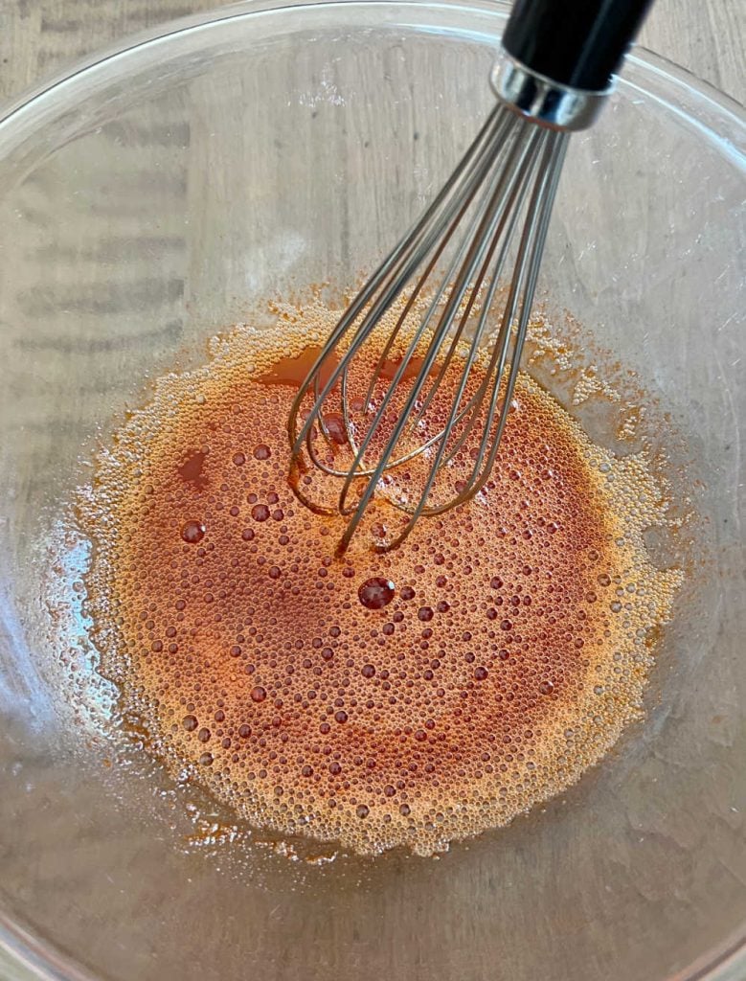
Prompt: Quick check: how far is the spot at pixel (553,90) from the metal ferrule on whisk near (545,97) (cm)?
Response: 0.2 cm or so.

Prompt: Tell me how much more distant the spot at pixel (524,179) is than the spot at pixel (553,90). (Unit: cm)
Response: My estimate is 3.8 cm.

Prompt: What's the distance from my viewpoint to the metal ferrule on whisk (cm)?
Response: It's roughly 23.5 cm from the lens.

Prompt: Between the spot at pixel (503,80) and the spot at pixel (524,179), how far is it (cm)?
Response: Looks like 3.6 cm.

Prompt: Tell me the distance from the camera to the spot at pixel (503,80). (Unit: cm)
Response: Depth: 23.9 cm.

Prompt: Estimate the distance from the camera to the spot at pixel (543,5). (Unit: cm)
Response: Somewhere near 22.6 cm.

